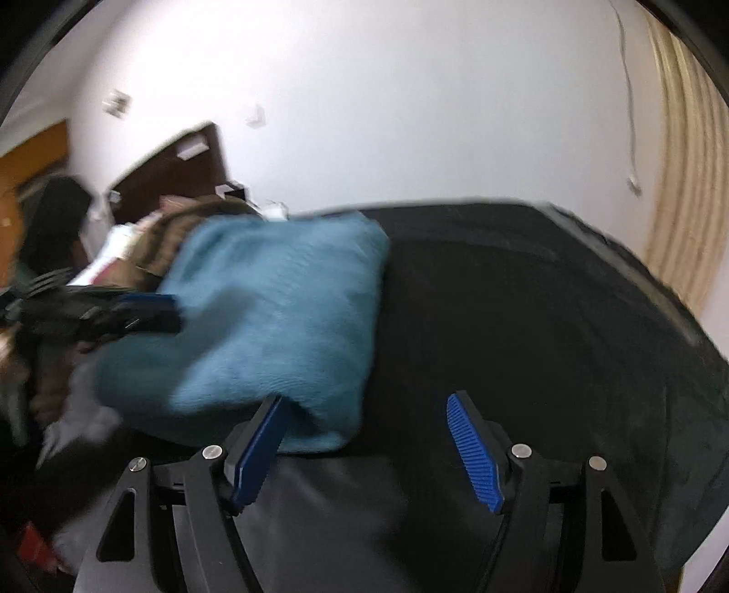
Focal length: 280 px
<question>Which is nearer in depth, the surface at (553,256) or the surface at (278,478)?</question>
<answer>The surface at (278,478)</answer>
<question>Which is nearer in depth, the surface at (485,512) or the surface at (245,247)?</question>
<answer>The surface at (485,512)</answer>
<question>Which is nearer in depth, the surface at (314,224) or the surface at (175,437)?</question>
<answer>The surface at (175,437)</answer>
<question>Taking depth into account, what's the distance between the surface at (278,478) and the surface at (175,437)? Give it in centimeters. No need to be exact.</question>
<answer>~7 cm</answer>
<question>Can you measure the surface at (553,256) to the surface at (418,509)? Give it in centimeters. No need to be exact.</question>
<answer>~34 cm</answer>
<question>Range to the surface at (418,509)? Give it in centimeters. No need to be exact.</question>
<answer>~12 cm</answer>
